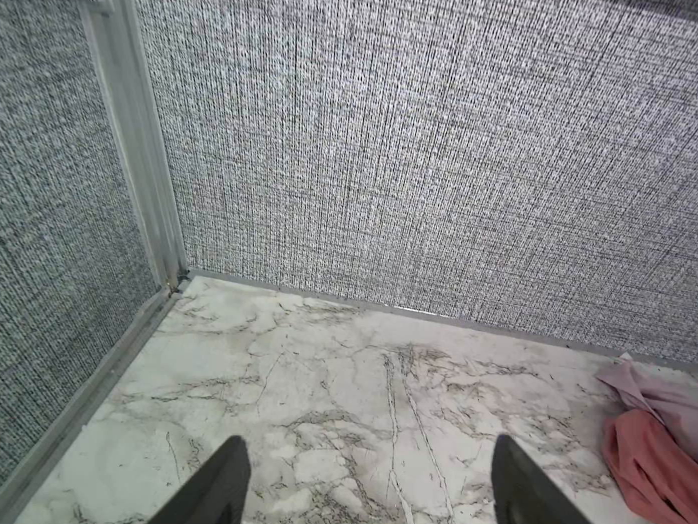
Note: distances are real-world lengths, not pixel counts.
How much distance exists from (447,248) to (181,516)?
20.18 inches

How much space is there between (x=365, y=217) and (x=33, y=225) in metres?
0.393

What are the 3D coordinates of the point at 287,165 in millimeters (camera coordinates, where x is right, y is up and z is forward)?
(-88, 131, 496)

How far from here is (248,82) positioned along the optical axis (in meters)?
0.438

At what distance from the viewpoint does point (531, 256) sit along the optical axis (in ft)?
1.722

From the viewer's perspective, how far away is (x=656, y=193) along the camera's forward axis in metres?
0.444

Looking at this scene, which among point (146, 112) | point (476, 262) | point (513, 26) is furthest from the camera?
point (476, 262)

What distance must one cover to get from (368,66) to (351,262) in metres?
0.280

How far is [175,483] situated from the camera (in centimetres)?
35.5

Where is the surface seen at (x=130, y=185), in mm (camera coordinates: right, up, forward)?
(-314, 102, 503)

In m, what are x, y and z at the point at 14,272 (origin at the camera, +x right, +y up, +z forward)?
(-0.340, -0.009, 0.361)

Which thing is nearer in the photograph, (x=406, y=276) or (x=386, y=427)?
(x=386, y=427)

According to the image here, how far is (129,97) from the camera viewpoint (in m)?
0.445

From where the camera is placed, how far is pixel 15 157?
13.59 inches

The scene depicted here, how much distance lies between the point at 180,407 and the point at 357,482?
8.87 inches

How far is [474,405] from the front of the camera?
458 mm

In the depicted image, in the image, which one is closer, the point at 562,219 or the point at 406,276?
the point at 562,219

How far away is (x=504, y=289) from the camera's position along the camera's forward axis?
56.3cm

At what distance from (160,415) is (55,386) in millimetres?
143

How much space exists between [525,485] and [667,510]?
456 millimetres

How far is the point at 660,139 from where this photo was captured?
0.406 meters

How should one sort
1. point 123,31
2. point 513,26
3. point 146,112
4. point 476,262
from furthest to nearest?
point 476,262 > point 146,112 > point 123,31 > point 513,26

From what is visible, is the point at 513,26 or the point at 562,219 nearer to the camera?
the point at 513,26
